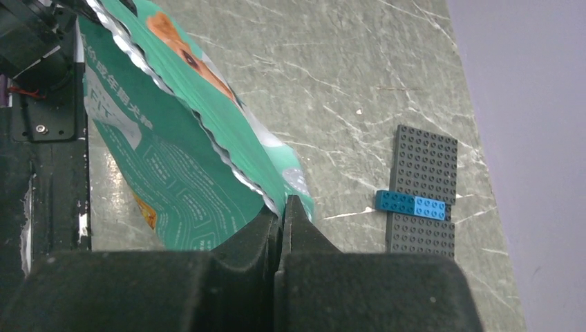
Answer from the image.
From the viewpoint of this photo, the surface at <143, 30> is 13.3cm away.
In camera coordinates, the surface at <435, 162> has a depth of 54.6cm.
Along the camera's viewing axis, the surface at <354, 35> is 57.8cm out.
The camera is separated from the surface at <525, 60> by 54.8cm.
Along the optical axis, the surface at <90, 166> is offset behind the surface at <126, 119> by 21.9cm.
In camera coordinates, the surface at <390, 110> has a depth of 56.6cm.
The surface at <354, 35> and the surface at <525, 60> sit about 31.7cm from each other.
